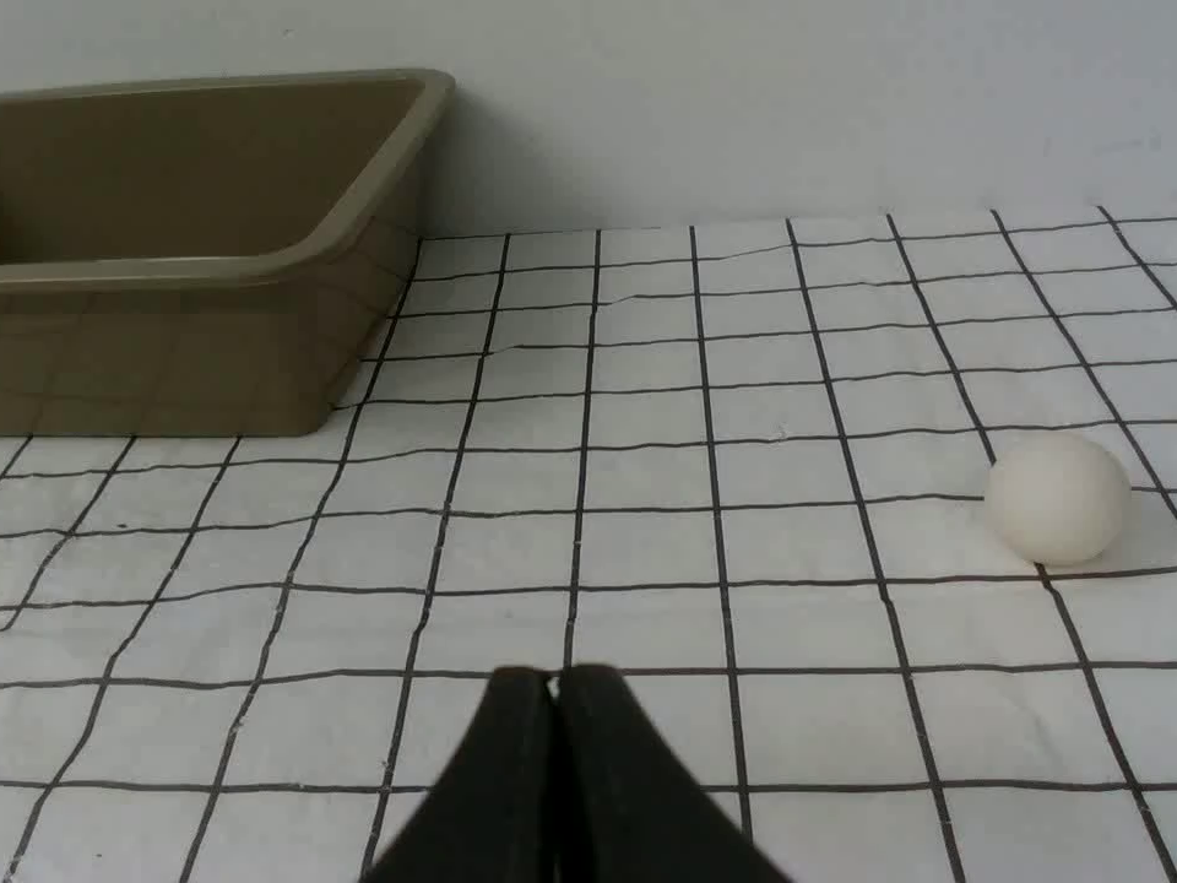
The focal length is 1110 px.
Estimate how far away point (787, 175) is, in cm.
56.6
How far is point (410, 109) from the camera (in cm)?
55.5
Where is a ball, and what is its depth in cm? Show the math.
Location: (1057, 498)
Edges: (1058, 431), (1058, 567)
Apparent size = 567 − 431 = 136 px
True size ≈ 4.2 cm
Distance = focal length × true size ÷ apparent size = 1110 × 4.2 ÷ 136 = 34.3 cm
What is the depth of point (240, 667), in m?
0.350
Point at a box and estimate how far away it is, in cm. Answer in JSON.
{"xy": [79, 357], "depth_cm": 43.7}
